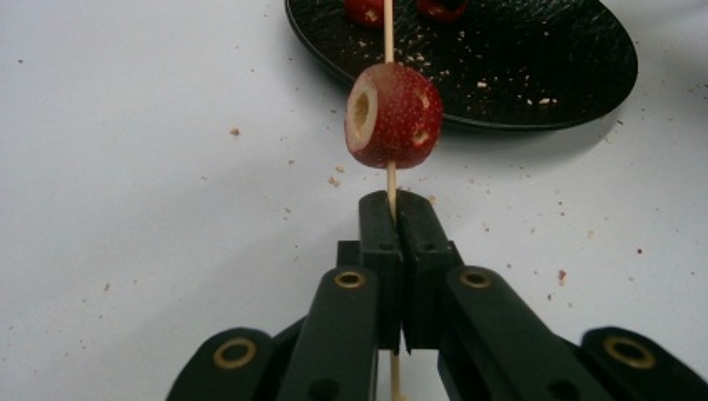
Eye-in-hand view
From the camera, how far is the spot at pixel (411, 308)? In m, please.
around 0.076 m
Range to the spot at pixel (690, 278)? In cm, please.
around 15.2 cm
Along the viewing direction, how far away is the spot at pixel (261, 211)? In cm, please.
around 15.0 cm
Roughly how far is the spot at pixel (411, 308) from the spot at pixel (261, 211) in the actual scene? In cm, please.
around 9.1 cm
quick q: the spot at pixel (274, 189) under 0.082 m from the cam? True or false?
false
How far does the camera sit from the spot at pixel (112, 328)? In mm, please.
around 119 mm
